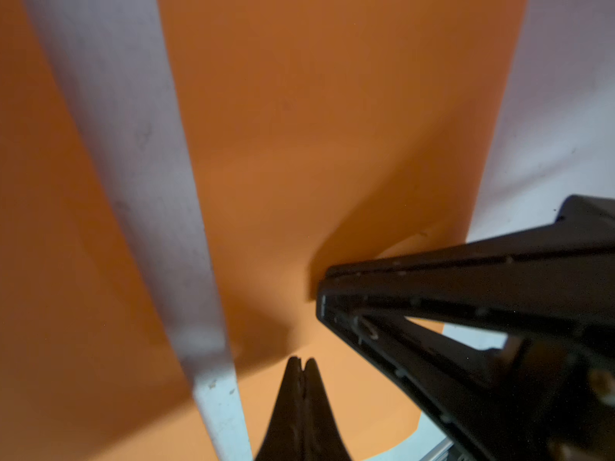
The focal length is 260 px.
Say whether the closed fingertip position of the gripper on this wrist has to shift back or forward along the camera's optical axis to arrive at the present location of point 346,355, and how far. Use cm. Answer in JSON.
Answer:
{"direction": "forward", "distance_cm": 2.7}

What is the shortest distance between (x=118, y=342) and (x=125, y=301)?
0.041 feet

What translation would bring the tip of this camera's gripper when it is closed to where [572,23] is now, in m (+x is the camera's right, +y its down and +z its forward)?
(0.109, -0.127, 0.010)

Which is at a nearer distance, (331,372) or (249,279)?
(249,279)

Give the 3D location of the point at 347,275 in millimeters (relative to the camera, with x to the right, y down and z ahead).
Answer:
(14, 15, 92)

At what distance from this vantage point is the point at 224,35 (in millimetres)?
54

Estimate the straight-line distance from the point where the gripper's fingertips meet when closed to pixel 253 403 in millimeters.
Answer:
28

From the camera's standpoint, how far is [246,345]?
0.093 meters

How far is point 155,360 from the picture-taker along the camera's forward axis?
0.251ft

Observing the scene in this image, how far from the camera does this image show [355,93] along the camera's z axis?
7.2 centimetres

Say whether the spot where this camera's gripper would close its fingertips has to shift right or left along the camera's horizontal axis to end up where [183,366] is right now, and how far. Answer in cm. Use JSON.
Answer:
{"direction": "left", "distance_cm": 3.7}

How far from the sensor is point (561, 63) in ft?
0.371

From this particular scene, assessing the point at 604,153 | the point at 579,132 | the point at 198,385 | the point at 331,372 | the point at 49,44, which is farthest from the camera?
the point at 604,153

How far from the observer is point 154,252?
0.066 meters

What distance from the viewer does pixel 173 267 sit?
0.070 metres

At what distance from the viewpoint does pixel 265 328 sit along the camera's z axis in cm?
9.4

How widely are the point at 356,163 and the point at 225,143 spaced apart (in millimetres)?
41

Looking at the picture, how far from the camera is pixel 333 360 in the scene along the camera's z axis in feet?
0.392

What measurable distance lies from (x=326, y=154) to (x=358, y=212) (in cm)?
2.6

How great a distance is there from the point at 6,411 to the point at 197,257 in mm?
57

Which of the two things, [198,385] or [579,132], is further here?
[579,132]

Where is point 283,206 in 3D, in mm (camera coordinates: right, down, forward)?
(-7, -7, 78)

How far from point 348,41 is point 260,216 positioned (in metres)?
0.049

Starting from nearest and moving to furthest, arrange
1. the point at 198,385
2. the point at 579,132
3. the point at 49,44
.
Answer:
the point at 49,44 < the point at 198,385 < the point at 579,132

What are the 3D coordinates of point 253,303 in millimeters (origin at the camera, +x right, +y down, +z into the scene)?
(-19, 23, 87)
